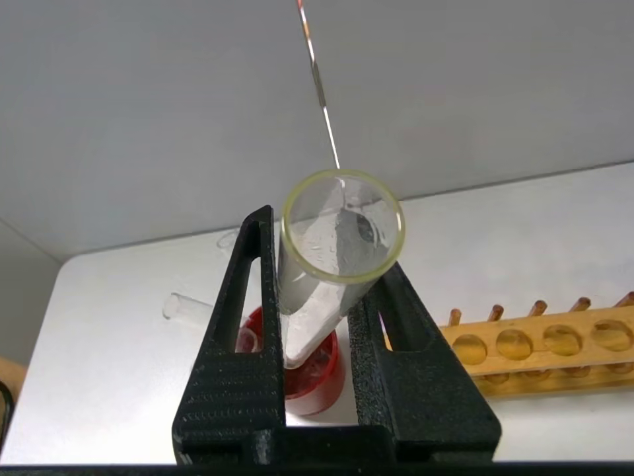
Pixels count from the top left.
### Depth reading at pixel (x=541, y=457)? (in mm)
around 343 millimetres

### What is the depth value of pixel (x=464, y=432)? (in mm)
around 69 millimetres

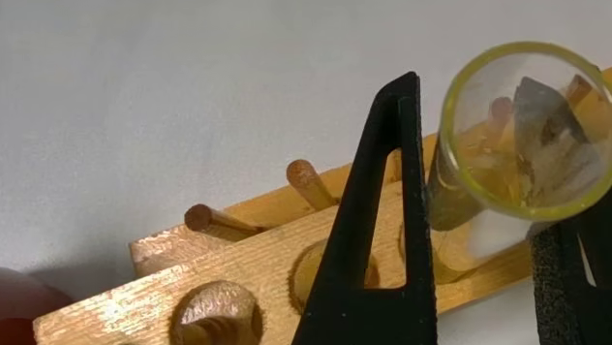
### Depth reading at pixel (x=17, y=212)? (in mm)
around 277 millimetres

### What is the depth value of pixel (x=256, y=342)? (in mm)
around 161 millimetres

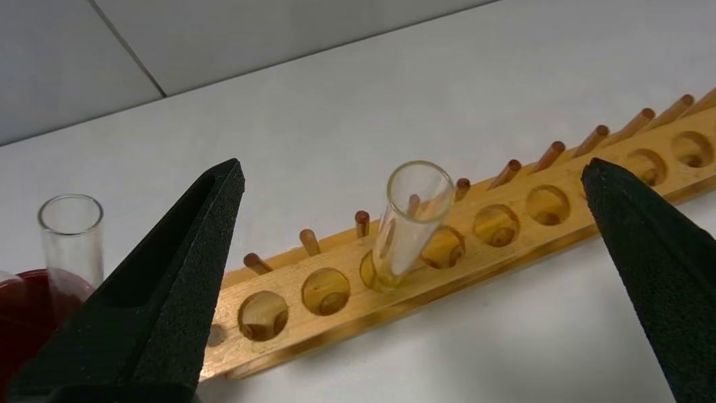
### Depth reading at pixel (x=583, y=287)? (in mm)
around 286 millimetres

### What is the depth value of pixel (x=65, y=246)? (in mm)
around 153 millimetres

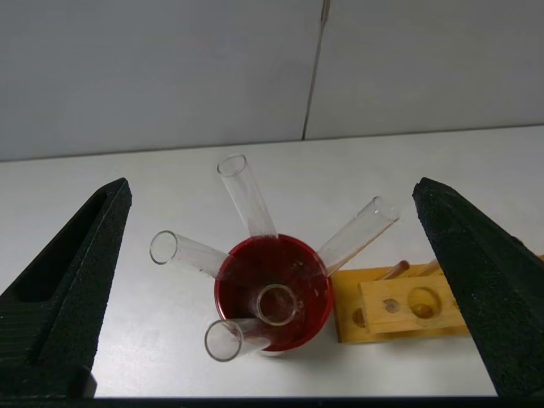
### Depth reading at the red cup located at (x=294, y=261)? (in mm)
around 283 millimetres

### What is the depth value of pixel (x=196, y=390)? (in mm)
around 306 millimetres

